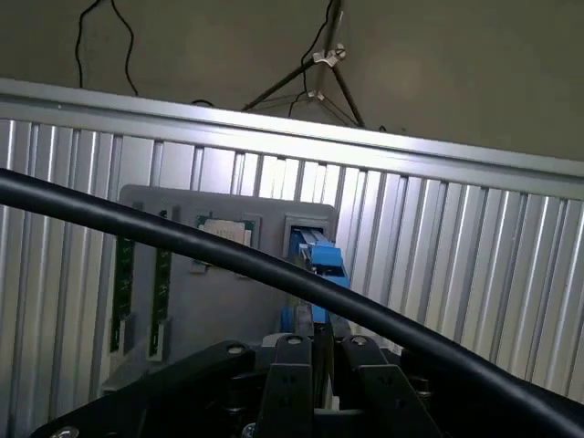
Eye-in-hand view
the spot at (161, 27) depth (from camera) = 119 centimetres.
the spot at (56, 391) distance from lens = 36 centimetres.
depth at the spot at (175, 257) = 35 centimetres.
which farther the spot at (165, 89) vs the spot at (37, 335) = The spot at (165, 89).
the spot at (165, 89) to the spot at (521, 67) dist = 122 centimetres.
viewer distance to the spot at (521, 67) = 122 centimetres.
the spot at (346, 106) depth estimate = 114 centimetres.
